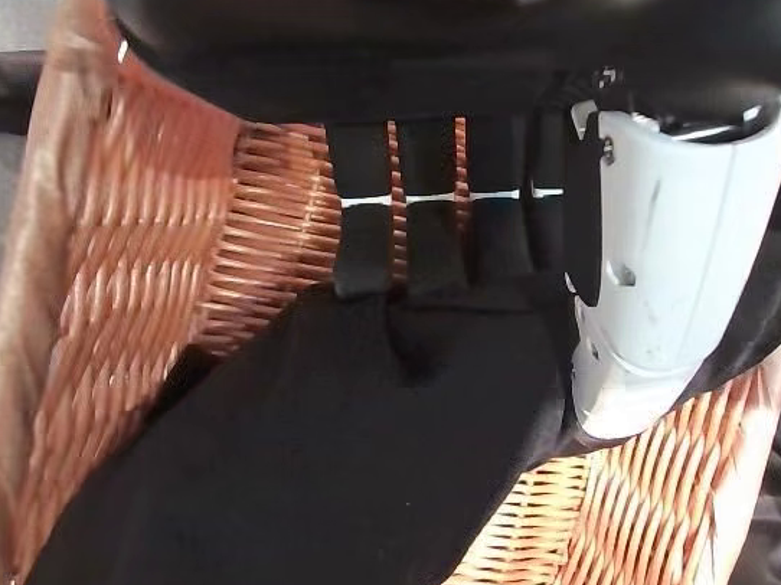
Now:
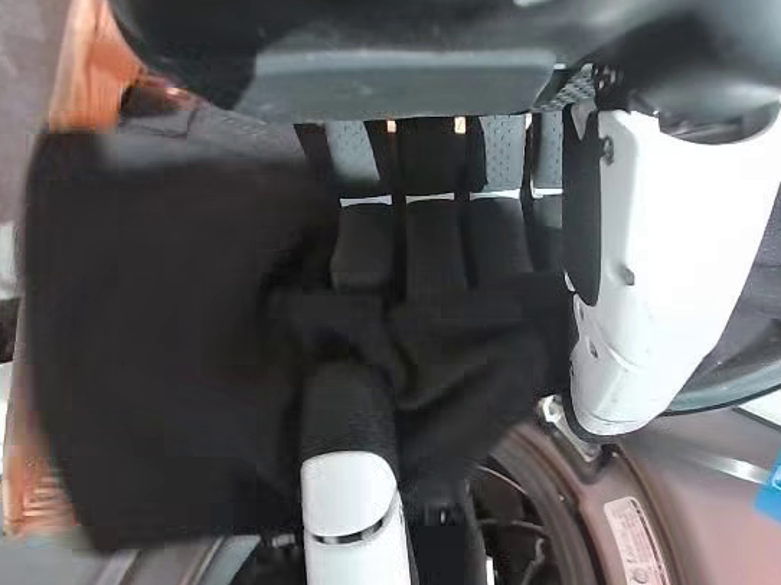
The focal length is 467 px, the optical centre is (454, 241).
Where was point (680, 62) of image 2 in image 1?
on the gripper
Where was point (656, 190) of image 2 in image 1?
moved
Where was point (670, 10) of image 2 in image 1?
on the gripper
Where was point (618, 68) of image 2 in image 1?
on the gripper
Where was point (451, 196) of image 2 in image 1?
moved
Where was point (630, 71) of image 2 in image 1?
on the gripper
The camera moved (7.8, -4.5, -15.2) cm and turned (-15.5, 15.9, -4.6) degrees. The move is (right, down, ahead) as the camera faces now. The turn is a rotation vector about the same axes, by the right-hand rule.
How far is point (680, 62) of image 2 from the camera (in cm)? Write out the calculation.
Match in image 1: it moves with the camera, so can't triangulate
Depth by eye ≈ 3.9 cm
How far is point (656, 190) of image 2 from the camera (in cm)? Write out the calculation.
Match in image 1: it moved, so can't triangulate
Depth by eye ≈ 4.5 cm
